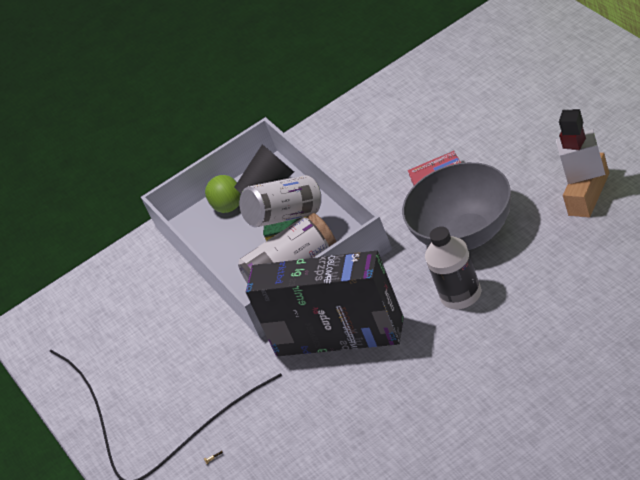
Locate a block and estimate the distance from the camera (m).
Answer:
(582, 160), 2.681 m

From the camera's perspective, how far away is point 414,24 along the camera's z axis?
14.671 feet

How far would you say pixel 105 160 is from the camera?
4456 mm

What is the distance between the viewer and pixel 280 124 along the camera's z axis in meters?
4.34

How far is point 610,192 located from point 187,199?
0.74m

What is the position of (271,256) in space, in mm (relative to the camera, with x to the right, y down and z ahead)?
(-77, 26, 2754)

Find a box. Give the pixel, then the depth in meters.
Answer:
(325,303), 2.599 meters

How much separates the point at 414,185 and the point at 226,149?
391mm

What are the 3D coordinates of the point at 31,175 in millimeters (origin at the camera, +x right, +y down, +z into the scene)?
(-749, -167, 4507)

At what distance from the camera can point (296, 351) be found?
2.69 meters

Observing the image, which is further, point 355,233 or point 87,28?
point 87,28

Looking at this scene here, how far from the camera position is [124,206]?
169.05 inches

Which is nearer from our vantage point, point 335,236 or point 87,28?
point 335,236

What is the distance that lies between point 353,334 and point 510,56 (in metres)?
0.69

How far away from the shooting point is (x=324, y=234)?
277.4 cm

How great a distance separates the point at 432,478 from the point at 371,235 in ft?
1.57

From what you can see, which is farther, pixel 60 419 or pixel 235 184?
pixel 235 184

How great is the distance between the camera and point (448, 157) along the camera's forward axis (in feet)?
9.44

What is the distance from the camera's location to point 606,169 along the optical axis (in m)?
2.76
